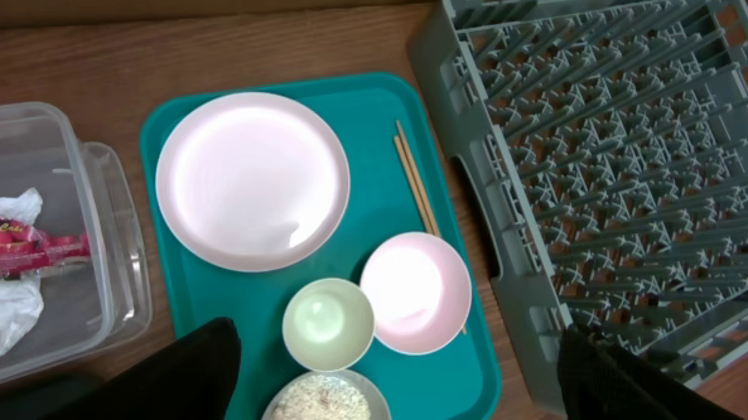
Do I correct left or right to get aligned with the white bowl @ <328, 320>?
Looks like left.

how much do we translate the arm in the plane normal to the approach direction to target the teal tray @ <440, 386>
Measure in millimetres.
44 mm right and 313 mm down, roughly.

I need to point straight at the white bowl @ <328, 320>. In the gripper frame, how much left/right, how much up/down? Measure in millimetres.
It's 62 mm left and 180 mm down in the gripper's frame.

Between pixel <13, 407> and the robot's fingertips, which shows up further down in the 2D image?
In the 2D image, pixel <13, 407> appears further down.

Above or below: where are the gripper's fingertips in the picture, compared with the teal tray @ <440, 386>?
The gripper's fingertips appear above the teal tray @ <440, 386> in the picture.

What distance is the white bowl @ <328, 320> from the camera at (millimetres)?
Roughly 351 mm.

